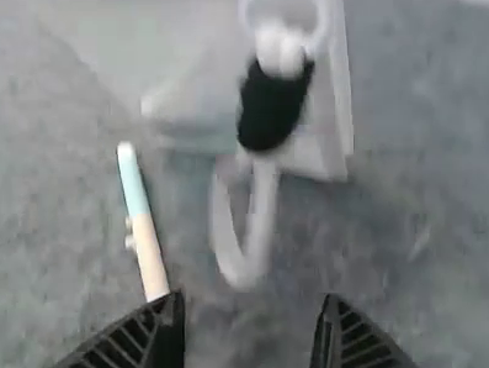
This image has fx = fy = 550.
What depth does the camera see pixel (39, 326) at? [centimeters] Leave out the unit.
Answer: 26.4
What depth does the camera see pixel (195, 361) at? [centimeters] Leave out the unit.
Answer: 24.7
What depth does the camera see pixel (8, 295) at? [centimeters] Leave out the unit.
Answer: 27.6
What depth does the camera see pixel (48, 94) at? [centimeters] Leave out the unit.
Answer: 37.0
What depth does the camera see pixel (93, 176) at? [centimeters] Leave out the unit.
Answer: 31.9
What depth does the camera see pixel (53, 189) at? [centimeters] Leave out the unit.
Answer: 31.6
